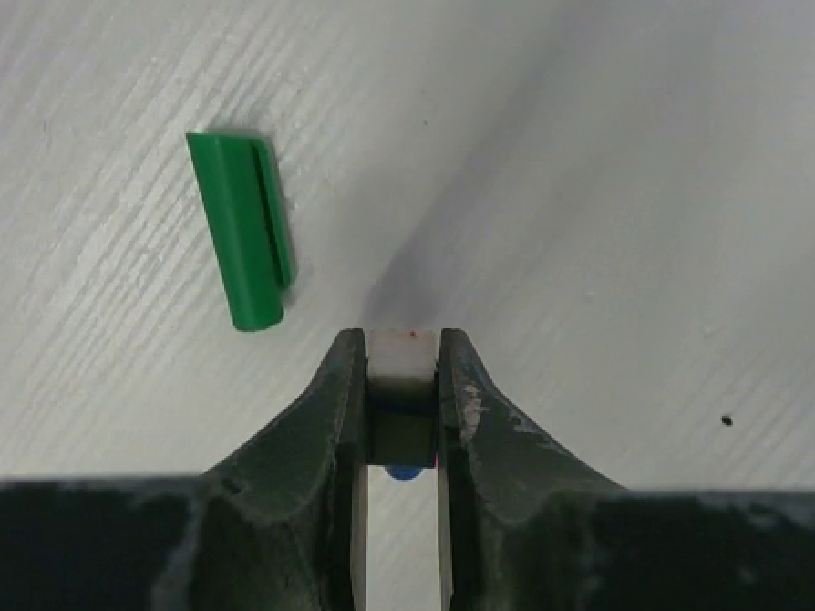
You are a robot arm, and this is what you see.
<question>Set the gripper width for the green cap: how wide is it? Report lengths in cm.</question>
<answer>Side to side, the width of the green cap is about 1.5 centimetres.</answer>
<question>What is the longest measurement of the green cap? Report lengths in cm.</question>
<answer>Along its longest axis, the green cap measures 4.0 centimetres.</answer>
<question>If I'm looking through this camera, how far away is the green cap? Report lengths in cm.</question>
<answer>Relative to the camera, the green cap sits at a depth of 13.9 centimetres.</answer>
